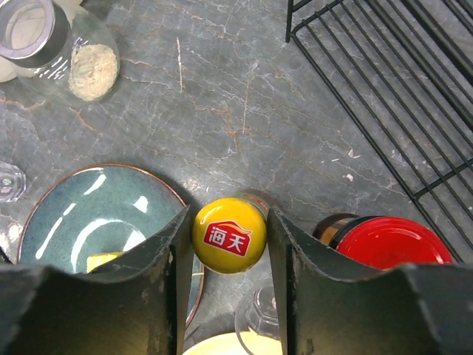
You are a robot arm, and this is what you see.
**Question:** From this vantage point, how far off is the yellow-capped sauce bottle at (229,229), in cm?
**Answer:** 12.3 centimetres.

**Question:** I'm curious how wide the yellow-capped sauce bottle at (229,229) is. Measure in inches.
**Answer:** 1.3 inches.

